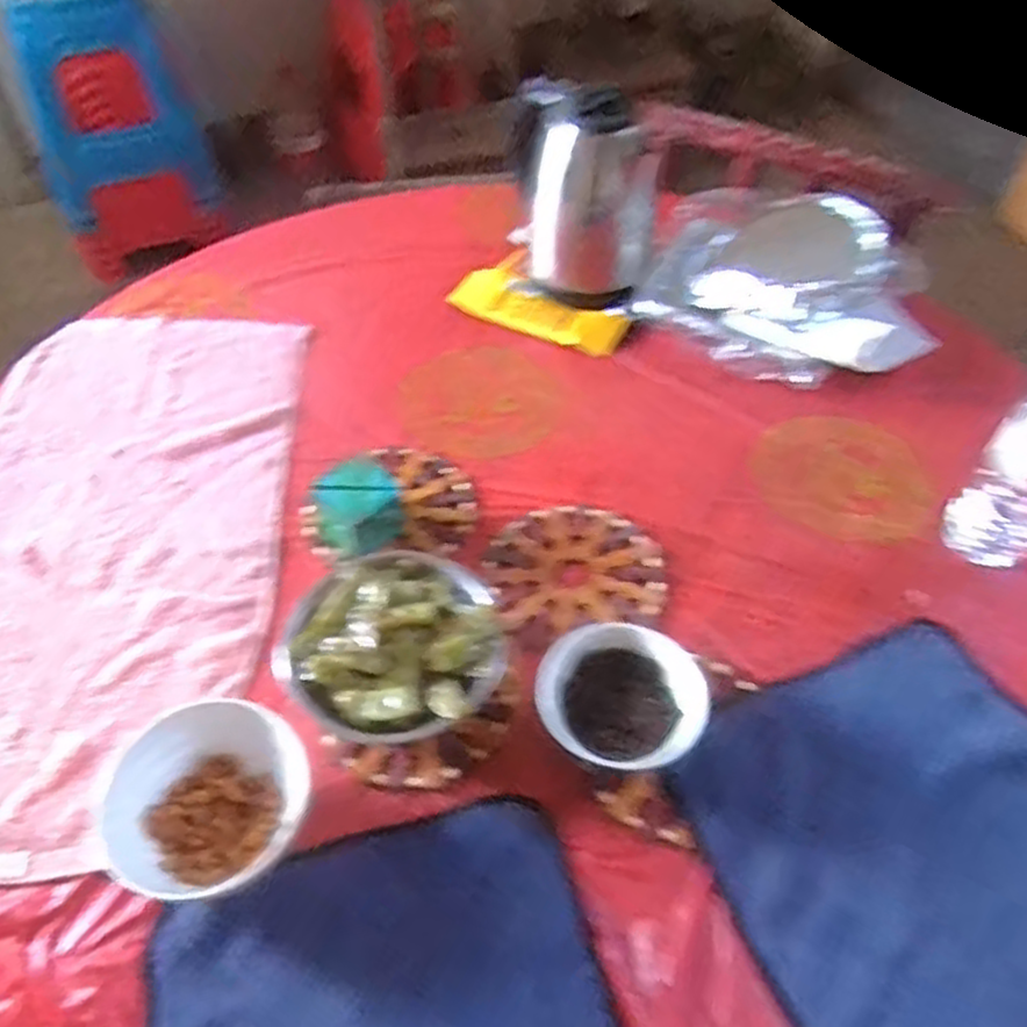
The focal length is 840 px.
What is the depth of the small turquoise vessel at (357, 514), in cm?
77.9
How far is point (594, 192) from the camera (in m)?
0.895
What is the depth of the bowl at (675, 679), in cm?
65.7
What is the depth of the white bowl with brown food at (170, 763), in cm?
61.7
